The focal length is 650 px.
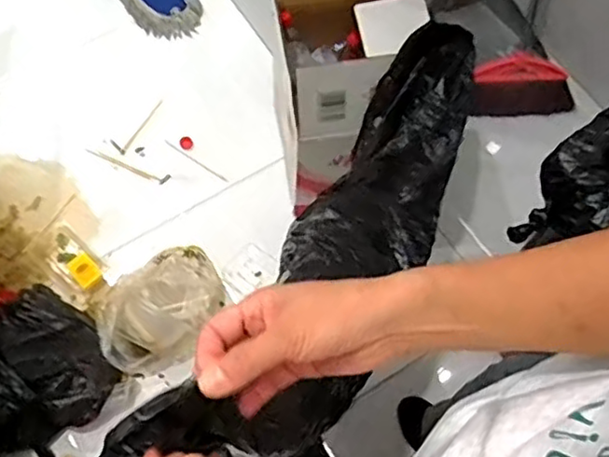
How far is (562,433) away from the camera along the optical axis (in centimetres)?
36.4

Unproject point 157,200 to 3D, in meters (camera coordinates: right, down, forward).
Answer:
(-0.387, -0.072, 1.699)

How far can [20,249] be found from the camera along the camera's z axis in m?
1.582

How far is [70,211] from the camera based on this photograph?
1648 mm

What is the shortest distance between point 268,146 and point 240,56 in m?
0.285

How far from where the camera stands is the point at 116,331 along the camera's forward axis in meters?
1.401

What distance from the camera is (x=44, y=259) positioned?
1570 millimetres

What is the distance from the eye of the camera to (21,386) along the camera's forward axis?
1276mm

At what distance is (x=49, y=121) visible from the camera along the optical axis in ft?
5.801

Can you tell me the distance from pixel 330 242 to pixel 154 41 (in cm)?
127.6

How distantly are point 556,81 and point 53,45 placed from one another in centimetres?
141.1

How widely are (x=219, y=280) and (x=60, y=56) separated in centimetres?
87.7

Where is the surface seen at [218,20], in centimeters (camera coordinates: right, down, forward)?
(-24.8, -59.9, 187.3)

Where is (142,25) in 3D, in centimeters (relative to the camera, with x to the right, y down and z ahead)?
(-46.8, -58.5, 186.2)

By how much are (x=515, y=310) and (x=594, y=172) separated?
548mm

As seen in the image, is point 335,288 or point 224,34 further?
point 224,34

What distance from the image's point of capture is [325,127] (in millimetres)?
1291

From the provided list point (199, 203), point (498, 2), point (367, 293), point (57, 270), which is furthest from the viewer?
point (498, 2)

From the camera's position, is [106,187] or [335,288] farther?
[106,187]

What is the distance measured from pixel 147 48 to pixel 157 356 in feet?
2.942

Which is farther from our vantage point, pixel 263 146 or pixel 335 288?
pixel 263 146

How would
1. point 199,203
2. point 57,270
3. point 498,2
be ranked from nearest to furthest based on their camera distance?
point 57,270 → point 199,203 → point 498,2

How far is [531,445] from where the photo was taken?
1.238ft
